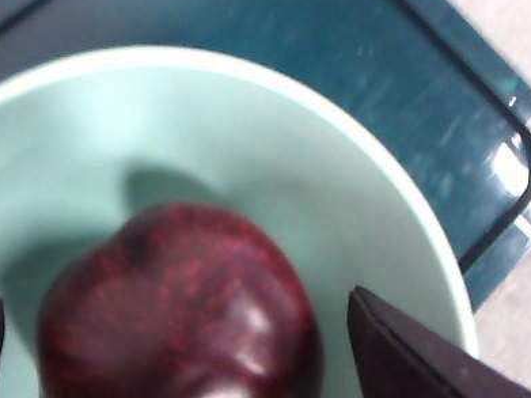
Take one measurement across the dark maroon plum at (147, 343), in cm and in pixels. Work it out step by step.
True size ≈ 5.6 cm
Endpoints: (38, 343), (319, 343)
Apparent size = 319 - 38 = 281 px
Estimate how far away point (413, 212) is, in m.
0.124
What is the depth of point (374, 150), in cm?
12.6
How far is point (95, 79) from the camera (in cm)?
12.6
